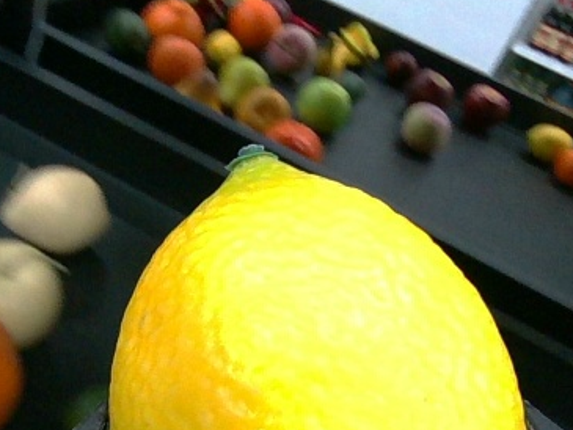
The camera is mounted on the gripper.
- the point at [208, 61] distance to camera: 107 cm.
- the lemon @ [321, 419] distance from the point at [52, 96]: 72 cm.
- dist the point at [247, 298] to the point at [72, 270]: 54 cm.
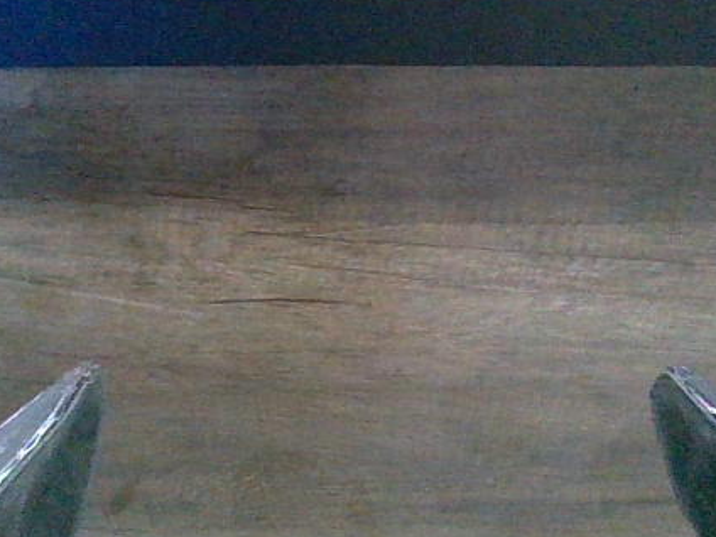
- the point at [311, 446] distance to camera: 35 cm.
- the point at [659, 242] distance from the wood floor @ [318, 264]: 14 cm.
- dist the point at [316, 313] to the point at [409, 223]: 6 cm.
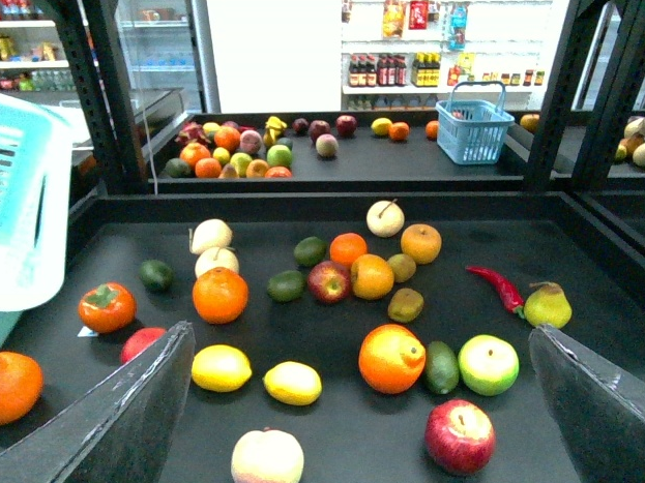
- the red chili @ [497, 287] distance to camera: 80 cm.
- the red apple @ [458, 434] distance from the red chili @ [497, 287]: 39 cm.
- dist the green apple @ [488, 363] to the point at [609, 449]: 55 cm.
